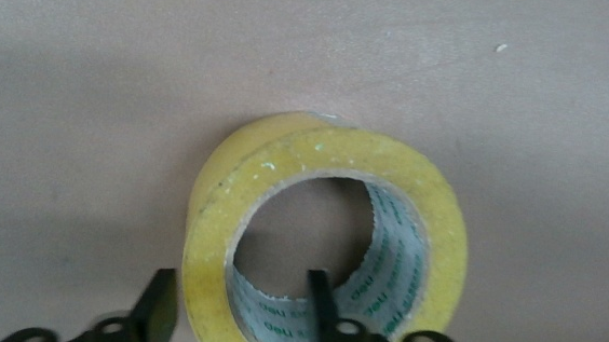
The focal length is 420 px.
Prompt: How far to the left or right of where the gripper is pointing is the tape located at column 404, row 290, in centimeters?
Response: 6.7 centimeters right.

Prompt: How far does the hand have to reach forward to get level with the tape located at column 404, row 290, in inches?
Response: 0.3 inches.

